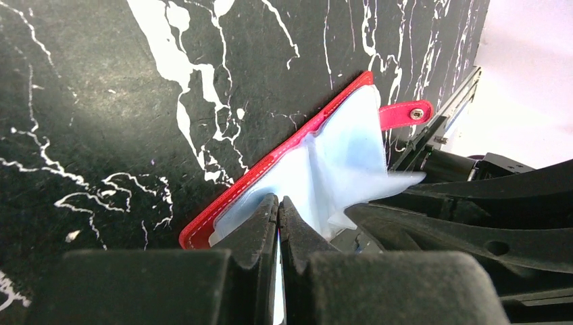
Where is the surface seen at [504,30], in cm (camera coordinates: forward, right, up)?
(46.9, 36.3, 21.9)

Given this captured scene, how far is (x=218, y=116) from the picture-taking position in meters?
0.115

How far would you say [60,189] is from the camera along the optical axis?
8.0 centimetres

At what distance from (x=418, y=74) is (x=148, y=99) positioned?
272 mm

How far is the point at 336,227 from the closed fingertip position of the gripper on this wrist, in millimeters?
74

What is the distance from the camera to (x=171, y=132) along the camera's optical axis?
0.331ft

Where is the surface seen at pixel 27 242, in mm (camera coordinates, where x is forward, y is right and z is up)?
(78, -69, -21)

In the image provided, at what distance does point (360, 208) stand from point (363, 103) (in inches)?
2.68

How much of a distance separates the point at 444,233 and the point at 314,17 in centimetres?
12.8

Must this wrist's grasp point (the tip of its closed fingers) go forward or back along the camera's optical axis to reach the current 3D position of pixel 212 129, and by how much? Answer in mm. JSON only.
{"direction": "back", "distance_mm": 35}

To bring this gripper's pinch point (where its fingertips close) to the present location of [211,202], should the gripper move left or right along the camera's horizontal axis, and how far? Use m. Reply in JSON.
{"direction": "left", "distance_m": 0.028}

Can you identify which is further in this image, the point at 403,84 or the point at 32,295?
the point at 403,84

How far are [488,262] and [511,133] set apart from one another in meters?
0.533

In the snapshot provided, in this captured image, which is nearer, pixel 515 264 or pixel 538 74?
pixel 515 264

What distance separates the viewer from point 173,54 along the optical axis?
93 mm

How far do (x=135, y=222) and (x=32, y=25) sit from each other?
63 mm

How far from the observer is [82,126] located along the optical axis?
80 mm

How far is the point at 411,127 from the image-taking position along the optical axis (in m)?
0.322

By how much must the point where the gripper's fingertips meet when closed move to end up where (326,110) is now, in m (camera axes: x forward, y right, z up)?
(0.019, 0.029, 0.049)

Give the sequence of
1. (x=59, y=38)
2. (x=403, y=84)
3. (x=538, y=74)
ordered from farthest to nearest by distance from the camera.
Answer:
1. (x=538, y=74)
2. (x=403, y=84)
3. (x=59, y=38)

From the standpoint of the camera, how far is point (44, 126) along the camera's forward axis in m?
0.073

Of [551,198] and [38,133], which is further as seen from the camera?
[551,198]

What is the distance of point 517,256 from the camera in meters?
0.128

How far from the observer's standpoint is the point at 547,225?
0.153 metres

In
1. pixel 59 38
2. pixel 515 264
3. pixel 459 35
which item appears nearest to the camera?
pixel 59 38

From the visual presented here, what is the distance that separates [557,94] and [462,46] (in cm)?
22.3

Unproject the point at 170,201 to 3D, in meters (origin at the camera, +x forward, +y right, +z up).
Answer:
(0.110, -0.042, -0.014)
